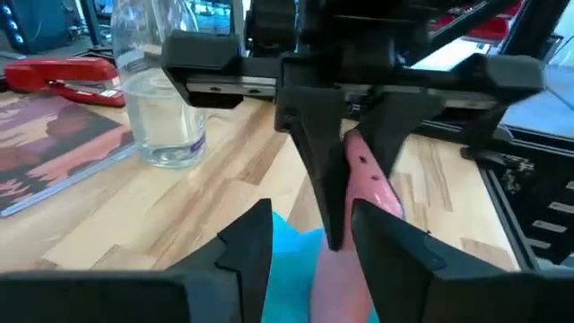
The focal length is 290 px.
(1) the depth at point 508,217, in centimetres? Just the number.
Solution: 32.9
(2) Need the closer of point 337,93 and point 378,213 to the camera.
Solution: point 378,213
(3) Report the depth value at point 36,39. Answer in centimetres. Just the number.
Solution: 280.4
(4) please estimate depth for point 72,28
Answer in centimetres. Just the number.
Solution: 303.2
